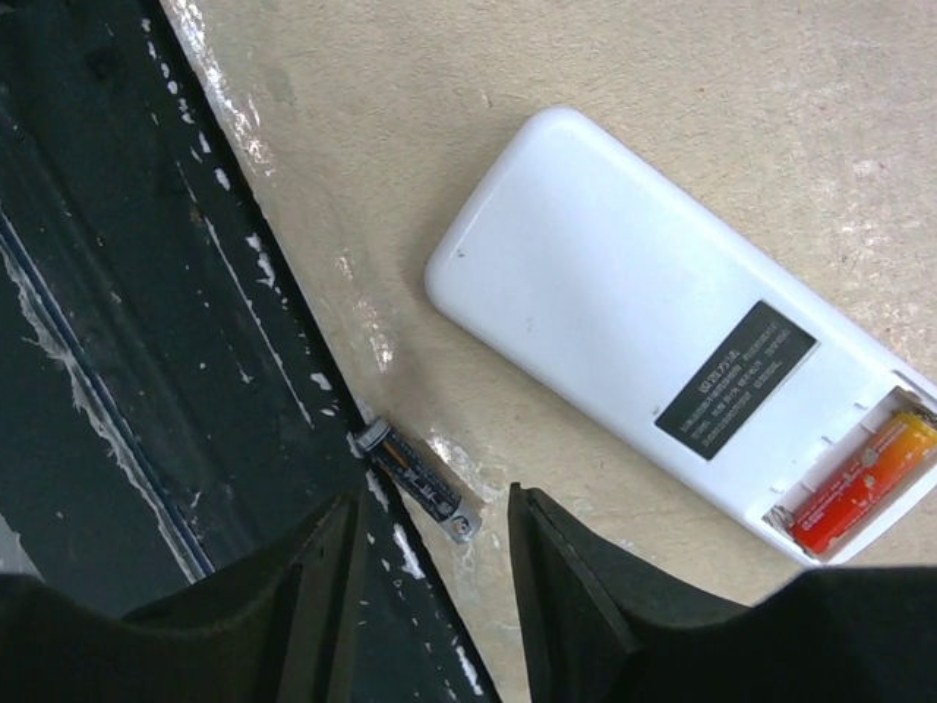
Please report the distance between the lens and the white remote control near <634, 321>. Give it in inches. approx. 5.7 in
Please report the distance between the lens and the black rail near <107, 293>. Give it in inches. approx. 6.6 in
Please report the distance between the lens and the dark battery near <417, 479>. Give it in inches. approx. 6.8 in
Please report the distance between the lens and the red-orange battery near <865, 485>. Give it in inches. approx. 6.1 in
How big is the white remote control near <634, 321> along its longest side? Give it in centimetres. approx. 13.0 cm
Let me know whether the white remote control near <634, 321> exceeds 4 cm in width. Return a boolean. true
